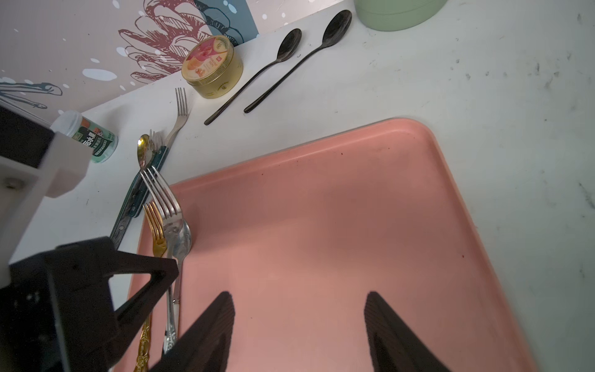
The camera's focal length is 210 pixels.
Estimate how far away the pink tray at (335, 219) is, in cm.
22.0
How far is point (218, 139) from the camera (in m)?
0.33
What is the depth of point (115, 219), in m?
0.33
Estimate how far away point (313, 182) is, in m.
0.25
